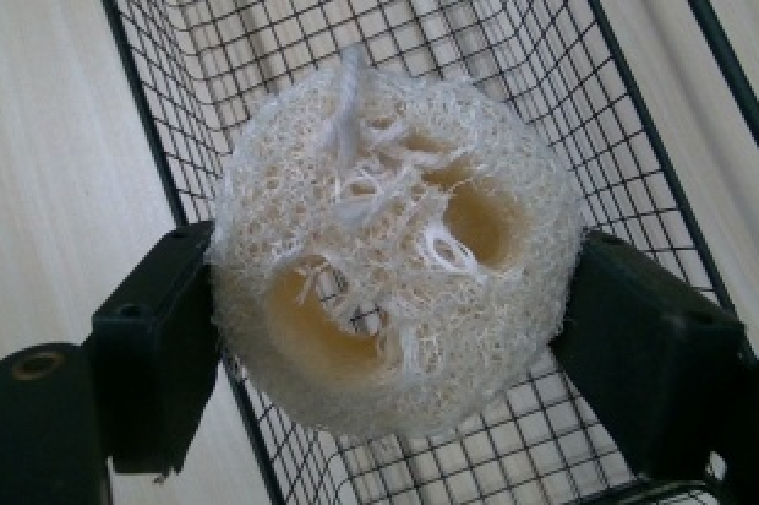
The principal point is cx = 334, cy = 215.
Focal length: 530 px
Where is the loofah located with respect to the camera? Answer as x, y, z in cm, with axes x right, y down, z forward. (0.8, 0.4, 7.1)
